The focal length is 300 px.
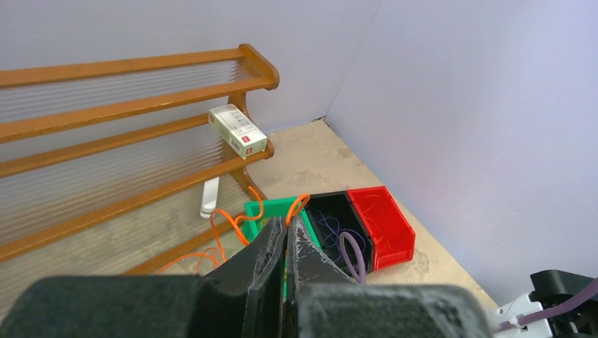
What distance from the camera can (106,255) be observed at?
51.8 centimetres

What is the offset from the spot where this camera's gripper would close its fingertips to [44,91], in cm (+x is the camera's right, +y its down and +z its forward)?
(-32.8, -12.9, 24.0)

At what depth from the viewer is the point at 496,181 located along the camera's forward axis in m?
0.69

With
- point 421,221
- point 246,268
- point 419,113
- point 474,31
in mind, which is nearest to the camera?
point 246,268

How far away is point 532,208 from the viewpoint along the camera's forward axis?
2.126ft

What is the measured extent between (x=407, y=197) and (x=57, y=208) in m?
0.80

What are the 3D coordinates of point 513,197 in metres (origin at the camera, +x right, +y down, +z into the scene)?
(0.468, 0.057, 0.670)

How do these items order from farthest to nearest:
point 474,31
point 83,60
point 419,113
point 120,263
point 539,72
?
point 419,113
point 474,31
point 539,72
point 120,263
point 83,60

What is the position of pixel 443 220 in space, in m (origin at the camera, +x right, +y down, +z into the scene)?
(0.377, 0.129, 0.811)

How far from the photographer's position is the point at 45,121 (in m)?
0.32

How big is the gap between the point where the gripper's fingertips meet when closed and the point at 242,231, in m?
0.50

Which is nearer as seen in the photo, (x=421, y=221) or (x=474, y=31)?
(x=474, y=31)

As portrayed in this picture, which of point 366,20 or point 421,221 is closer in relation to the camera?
point 366,20

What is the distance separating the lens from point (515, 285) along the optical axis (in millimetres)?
716

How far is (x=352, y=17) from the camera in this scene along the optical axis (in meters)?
0.75

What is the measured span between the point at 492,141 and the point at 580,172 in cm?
16.1

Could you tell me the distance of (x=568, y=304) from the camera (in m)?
0.28

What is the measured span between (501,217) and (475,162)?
5.55 inches

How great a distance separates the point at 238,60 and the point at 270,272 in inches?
20.64

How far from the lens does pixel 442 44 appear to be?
2.272 feet

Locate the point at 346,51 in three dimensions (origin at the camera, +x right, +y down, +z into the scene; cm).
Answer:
(11.9, -33.2, 83.3)

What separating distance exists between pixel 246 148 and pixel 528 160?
0.58 meters

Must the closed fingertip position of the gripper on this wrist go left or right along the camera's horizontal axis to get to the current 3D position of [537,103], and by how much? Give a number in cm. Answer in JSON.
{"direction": "right", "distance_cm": 47.1}

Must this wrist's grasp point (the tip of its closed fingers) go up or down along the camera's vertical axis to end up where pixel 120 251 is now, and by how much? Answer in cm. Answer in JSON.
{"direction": "down", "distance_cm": 11.5}

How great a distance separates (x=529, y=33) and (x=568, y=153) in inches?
9.51

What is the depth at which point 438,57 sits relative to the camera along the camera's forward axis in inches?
27.88
